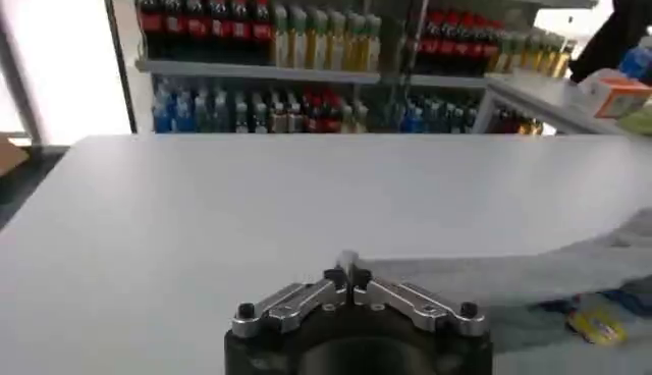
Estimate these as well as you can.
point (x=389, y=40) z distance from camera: 50.6 inches.
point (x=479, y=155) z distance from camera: 24.0 inches.
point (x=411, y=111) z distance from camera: 59.6 inches.
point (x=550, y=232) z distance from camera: 16.9 inches.
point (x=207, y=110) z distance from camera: 49.0 inches.
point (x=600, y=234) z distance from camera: 17.3 inches.
